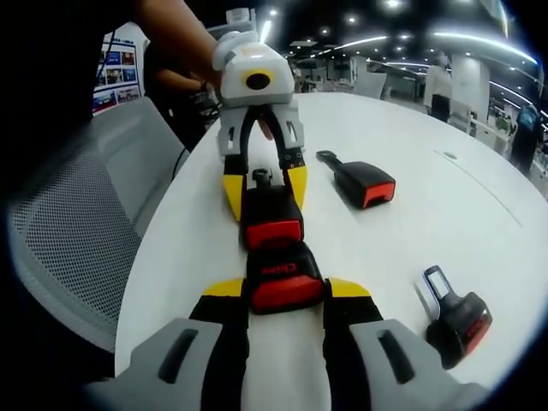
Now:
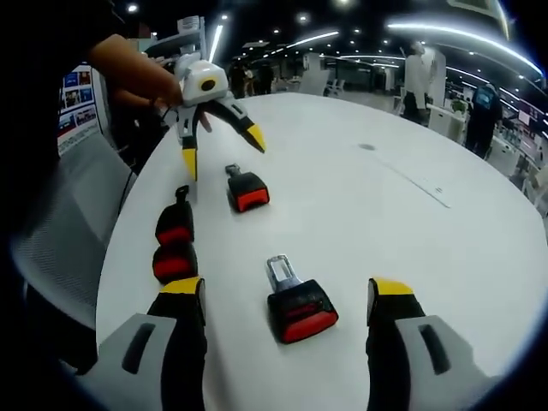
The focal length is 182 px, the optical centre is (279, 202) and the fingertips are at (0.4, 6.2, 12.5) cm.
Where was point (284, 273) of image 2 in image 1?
[445, 286]
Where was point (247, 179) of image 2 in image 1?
[365, 169]
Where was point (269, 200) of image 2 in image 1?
[391, 198]
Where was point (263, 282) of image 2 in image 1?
[414, 298]
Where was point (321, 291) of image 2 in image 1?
[482, 303]
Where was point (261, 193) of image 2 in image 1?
[388, 187]
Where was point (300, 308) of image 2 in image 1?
[475, 324]
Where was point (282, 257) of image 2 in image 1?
[438, 268]
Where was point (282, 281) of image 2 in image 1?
[445, 295]
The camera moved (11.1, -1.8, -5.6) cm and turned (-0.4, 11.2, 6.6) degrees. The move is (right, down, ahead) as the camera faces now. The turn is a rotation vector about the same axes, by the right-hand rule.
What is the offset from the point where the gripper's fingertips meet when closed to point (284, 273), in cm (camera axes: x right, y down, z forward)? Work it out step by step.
In image 1: (445, 286)
Lens distortion: too large to triangulate
Estimated depth ≈ 18.1 cm
Right of the camera ≈ 0.5 cm
Down from the camera ≈ 7.5 cm
Offset = (right, down, depth) - fingertips = (0.5, 7.5, 18.1) - (0.4, 6.2, 12.5) = (0.1, 1.3, 5.6) cm
If I closed now, would that point be between the fingertips? no
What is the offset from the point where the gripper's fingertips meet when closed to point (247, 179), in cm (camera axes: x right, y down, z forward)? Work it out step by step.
In image 1: (365, 169)
Lens distortion: too large to triangulate
Estimated depth ≈ 28.4 cm
Right of the camera = (x - centre x) * depth / focal length = (247 - 279) * 28.4 / 182 = -5.0 cm
Down from the camera = (y - centre y) * depth / focal length = (179 - 202) * 28.4 / 182 = -3.6 cm
Offset = (right, down, depth) - fingertips = (-5.0, -3.6, 28.4) - (0.4, 6.2, 12.5) = (-5.4, -9.8, 15.9) cm
If I closed now, would that point be between the fingertips? no
